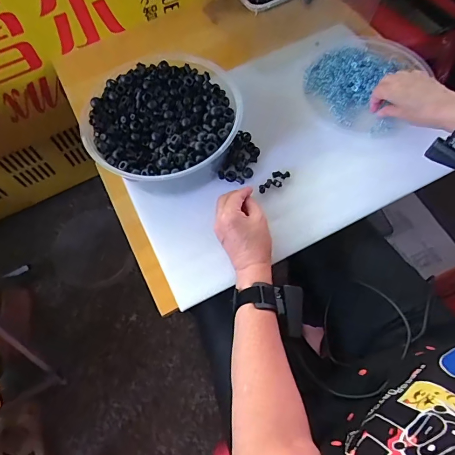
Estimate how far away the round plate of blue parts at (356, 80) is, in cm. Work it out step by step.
Opposite edges: (307, 68), (394, 128)
Actual size: about 18.2 cm
Size in pixels = sqrt((394 - 307)^2 + (128 - 68)^2) = 106 px
Focal length: about 360 px
Distance from the camera = focal length * actual size / size in pixels = 360 * 18.2 / 106 = 61.8 cm
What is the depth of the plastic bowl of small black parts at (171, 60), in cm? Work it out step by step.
Opposite edges: (78, 118), (242, 117)
Actual size: about 26.4 cm
Size in pixels = sqrt((242 - 78)^2 + (118 - 117)^2) = 164 px
Distance from the camera = focal length * actual size / size in pixels = 360 * 26.4 / 164 = 58.0 cm
